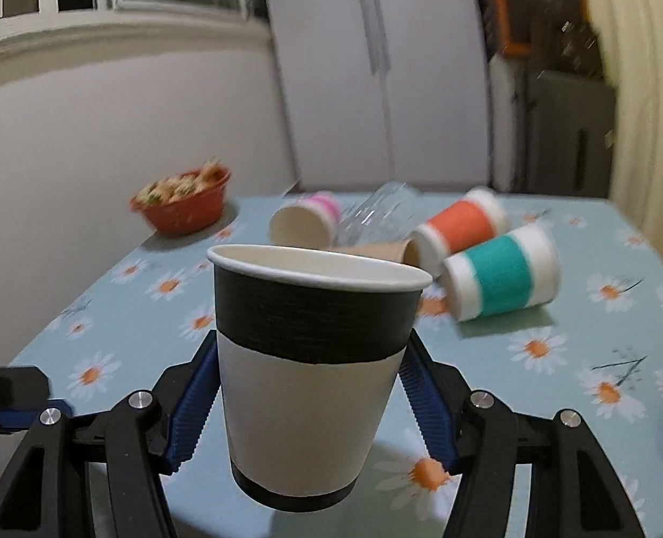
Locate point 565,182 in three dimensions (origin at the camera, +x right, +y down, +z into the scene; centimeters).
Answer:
(84.5, -29.7, 92.8)

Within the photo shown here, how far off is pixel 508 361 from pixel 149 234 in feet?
3.012

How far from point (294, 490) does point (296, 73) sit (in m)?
1.729

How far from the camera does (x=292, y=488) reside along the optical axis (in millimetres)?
93

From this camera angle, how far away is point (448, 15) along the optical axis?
110.4cm

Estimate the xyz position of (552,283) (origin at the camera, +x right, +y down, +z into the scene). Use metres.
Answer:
(0.182, 0.014, 0.225)

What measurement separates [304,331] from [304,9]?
173.3cm

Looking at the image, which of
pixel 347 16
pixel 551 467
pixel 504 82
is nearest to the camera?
pixel 551 467

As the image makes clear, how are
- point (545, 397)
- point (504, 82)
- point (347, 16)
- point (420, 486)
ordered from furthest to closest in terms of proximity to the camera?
point (347, 16)
point (504, 82)
point (545, 397)
point (420, 486)

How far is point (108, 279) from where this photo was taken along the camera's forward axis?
16.09 inches

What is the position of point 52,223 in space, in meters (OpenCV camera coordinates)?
(-0.609, -0.093, 0.520)

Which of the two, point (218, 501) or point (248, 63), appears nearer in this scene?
point (218, 501)

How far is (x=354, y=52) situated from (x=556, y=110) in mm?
968

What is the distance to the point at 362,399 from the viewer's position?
90 millimetres

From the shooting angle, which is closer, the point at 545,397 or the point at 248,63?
the point at 545,397

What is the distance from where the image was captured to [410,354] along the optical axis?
10.4 centimetres

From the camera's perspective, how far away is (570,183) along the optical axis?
921 mm

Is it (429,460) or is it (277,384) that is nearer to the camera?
(277,384)

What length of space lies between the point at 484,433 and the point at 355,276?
9.1 centimetres

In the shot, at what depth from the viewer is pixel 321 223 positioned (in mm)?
343

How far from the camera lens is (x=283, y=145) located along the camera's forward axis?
5.333 feet

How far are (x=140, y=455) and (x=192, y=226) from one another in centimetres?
48.4

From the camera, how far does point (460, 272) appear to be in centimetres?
24.1
